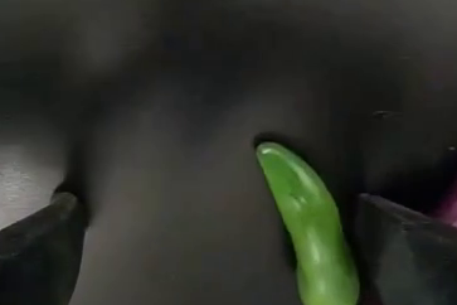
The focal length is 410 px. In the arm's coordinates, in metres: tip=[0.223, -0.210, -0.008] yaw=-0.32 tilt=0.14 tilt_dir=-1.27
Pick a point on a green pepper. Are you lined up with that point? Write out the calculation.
Green pepper: at (311, 230)
Going straight down, the gripper lands at: (220, 204)
Error right in the image ≈ 0.020 m
Error up in the image ≈ 0.002 m
Image right, in the arm's axes = (cos(yaw), sin(yaw)) = (cos(-0.32), sin(-0.32)) = (0.949, -0.315)
Image up, in the arm's axes = (-sin(yaw), cos(yaw)) = (0.315, 0.949)
Move = error right · image right + error up · image up = 0.020 · (0.949, -0.315) + 0.002 · (0.315, 0.949) = (0.020, -0.004) m
Goal = tip + move = (0.223, -0.210) + (0.020, -0.004) = (0.243, -0.214) m
Length of the move = √(0.020² + (-0.004)²) = 0.02040 m
Lined up (within 0.02 m)? 0.02040 ≥ 0.02, so no
